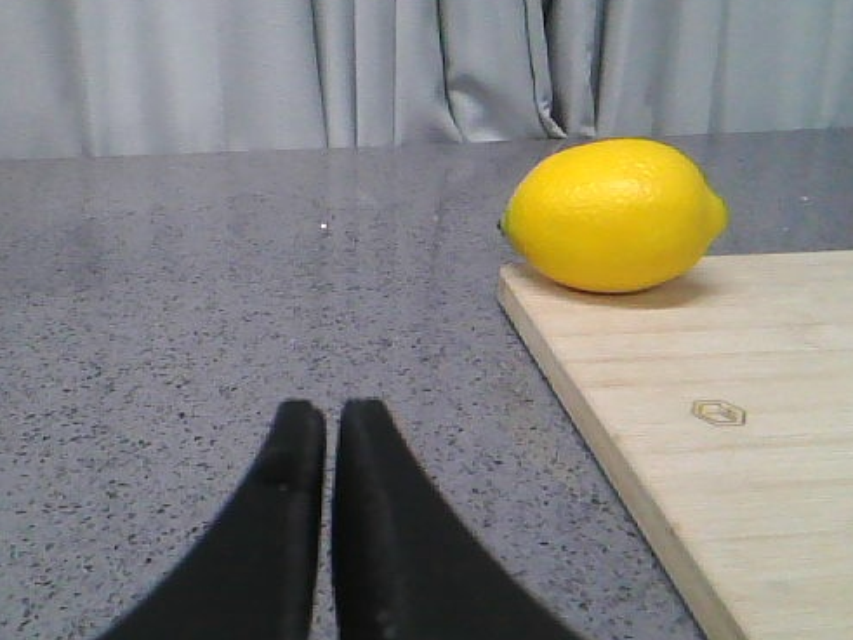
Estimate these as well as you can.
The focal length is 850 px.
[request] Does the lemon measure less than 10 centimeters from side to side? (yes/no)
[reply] Yes.
